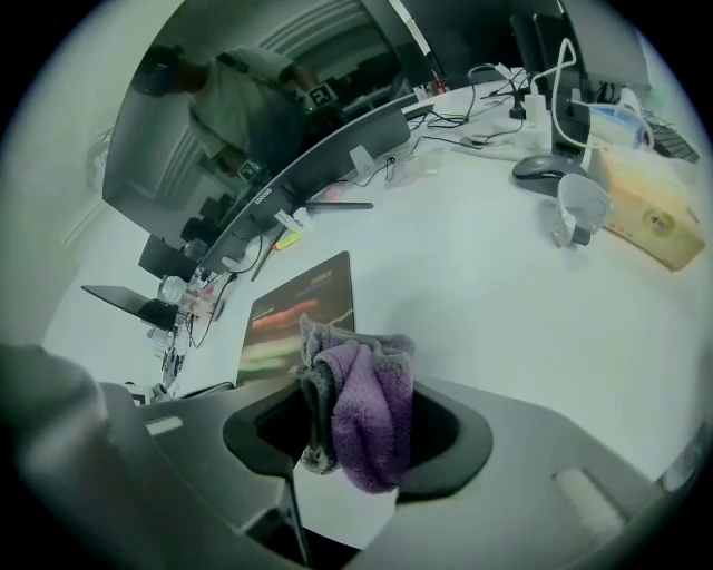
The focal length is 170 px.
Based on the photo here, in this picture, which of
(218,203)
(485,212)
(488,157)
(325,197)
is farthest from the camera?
(218,203)

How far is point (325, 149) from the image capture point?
0.763ft

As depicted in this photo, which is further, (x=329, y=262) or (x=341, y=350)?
(x=329, y=262)

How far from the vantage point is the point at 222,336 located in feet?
1.155

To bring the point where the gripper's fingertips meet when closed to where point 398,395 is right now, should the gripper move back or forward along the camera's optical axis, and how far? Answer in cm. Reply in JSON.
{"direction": "back", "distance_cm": 3.2}

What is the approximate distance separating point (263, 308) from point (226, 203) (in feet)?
12.947

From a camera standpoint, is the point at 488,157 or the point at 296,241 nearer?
the point at 488,157

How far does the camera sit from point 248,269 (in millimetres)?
438

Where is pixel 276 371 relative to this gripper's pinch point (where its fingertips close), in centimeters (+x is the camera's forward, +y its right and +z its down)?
(8.7, -9.7, 5.5)

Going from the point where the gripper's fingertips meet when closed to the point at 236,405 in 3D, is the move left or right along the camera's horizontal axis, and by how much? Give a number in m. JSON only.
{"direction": "left", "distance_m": 0.042}

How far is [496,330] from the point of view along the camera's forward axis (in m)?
0.102

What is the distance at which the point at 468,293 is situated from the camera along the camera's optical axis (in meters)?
0.125

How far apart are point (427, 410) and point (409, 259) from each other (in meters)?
0.139

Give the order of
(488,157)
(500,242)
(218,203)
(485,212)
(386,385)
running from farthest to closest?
1. (218,203)
2. (488,157)
3. (485,212)
4. (500,242)
5. (386,385)

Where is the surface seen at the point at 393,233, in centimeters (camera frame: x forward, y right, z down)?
(20.2, 4.6, -6.8)

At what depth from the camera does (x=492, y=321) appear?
0.106 m

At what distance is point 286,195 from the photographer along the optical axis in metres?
0.346

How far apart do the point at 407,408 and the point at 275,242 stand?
0.413 metres

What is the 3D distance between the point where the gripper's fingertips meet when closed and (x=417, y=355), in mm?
58

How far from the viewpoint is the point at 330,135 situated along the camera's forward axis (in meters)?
0.211

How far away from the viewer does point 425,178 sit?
22.1cm

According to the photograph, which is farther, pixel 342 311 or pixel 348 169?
pixel 348 169

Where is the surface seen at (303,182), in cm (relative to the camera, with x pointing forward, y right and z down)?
(35.1, -12.7, -25.1)

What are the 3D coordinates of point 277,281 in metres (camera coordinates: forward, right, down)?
(0.304, -0.151, -0.013)

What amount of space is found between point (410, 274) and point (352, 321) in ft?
0.247

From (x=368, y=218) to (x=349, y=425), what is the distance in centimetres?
24.8

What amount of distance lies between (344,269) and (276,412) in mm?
174
